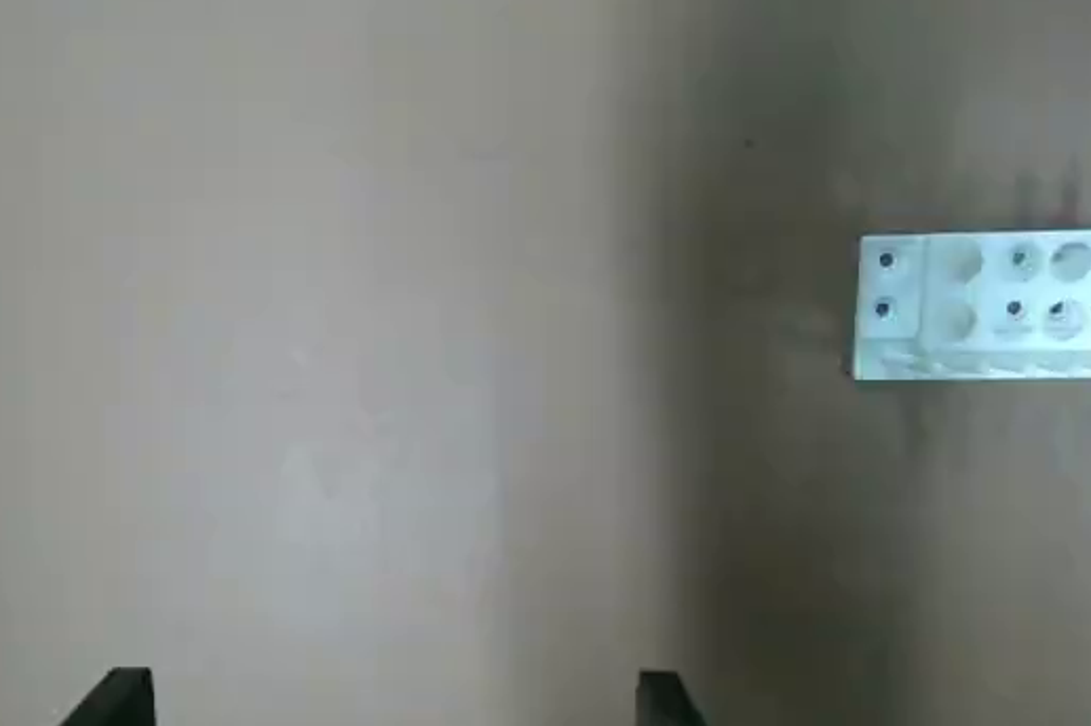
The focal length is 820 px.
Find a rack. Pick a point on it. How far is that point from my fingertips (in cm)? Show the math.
Where the fingertips would meet: pixel (401, 682), depth ≈ 15.6 cm
Rack: pixel (986, 309), depth ≈ 51.1 cm
Forward = object depth − fingertip depth = 51.1 − 15.6 = 35.5 cm
Right of the fingertips ≈ 34.9 cm
Down from the fingertips ≈ -11.8 cm
Distance = √(forward² + right² + down²) = √(35.5² + 34.9² + (-11.8)²) = 51.2 cm
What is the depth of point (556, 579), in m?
0.624
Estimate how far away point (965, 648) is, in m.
0.613
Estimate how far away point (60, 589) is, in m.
0.654
